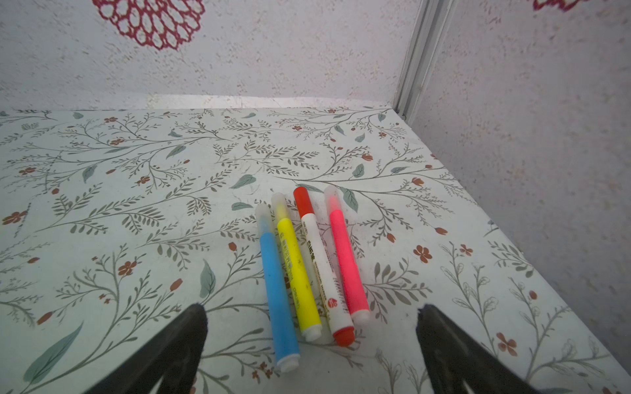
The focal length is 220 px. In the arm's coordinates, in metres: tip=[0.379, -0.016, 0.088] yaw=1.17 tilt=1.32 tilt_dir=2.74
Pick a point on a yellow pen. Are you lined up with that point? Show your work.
Yellow pen: pixel (310, 323)
Spot straight below the gripper: (307, 367)
Error right in the image ~ 0.001 m
Error up in the image ~ 0.020 m
Image right, in the arm's axes = (cos(yaw), sin(yaw)) = (cos(1.17), sin(1.17)) = (0.390, 0.921)
Image up, in the arm's axes = (-sin(yaw), cos(yaw)) = (-0.921, 0.390)
Move = error right * image right + error up * image up = 0.001 * (0.390, 0.921) + 0.020 * (-0.921, 0.390) = (-0.018, 0.009) m
New position = tip + move = (0.379, -0.016) + (-0.018, 0.009) = (0.361, -0.007) m
Distance to move = sqrt((-0.018)**2 + 0.009**2) = 0.02012 m
Lined up (within 0.02 m)? 0.02012 >= 0.02, so no
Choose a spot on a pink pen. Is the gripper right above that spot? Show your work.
Pink pen: pixel (353, 288)
Spot straight below the gripper: (307, 367)
Error right in the image ~ 0.035 m
Error up in the image ~ 0.044 m
Image right, in the arm's axes = (cos(yaw), sin(yaw)) = (cos(1.17), sin(1.17)) = (0.390, 0.921)
Image up, in the arm's axes = (-sin(yaw), cos(yaw)) = (-0.921, 0.390)
Move = error right * image right + error up * image up = 0.035 * (0.390, 0.921) + 0.044 * (-0.921, 0.390) = (-0.027, 0.049) m
New position = tip + move = (0.379, -0.016) + (-0.027, 0.049) = (0.352, 0.033) m
Distance to move = sqrt((-0.027)**2 + 0.049**2) = 0.056 m
Lined up (within 0.02 m)? 0.056 >= 0.02, so no
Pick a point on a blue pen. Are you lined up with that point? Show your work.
Blue pen: pixel (283, 331)
Spot straight below the gripper: (307, 367)
Error right in the image ~ -0.016 m
Error up in the image ~ 0.016 m
Image right, in the arm's axes = (cos(yaw), sin(yaw)) = (cos(1.17), sin(1.17)) = (0.390, 0.921)
Image up, in the arm's axes = (-sin(yaw), cos(yaw)) = (-0.921, 0.390)
Move = error right * image right + error up * image up = -0.016 * (0.390, 0.921) + 0.016 * (-0.921, 0.390) = (-0.021, -0.008) m
New position = tip + move = (0.379, -0.016) + (-0.021, -0.008) = (0.358, -0.024) m
Distance to move = sqrt((-0.021)**2 + (-0.008)**2) = 0.022 m
Lined up (within 0.02 m)? 0.022 >= 0.02, so no
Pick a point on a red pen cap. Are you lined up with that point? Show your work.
Red pen cap: pixel (301, 193)
Spot straight below the gripper: (307, 367)
Error right in the image ~ -0.010 m
Error up in the image ~ 0.140 m
Image right, in the arm's axes = (cos(yaw), sin(yaw)) = (cos(1.17), sin(1.17)) = (0.390, 0.921)
Image up, in the arm's axes = (-sin(yaw), cos(yaw)) = (-0.921, 0.390)
Move = error right * image right + error up * image up = -0.010 * (0.390, 0.921) + 0.140 * (-0.921, 0.390) = (-0.133, 0.045) m
New position = tip + move = (0.379, -0.016) + (-0.133, 0.045) = (0.246, 0.029) m
Distance to move = sqrt((-0.133)**2 + 0.045**2) = 0.140 m
Lined up (within 0.02 m)? 0.140 >= 0.02, so no
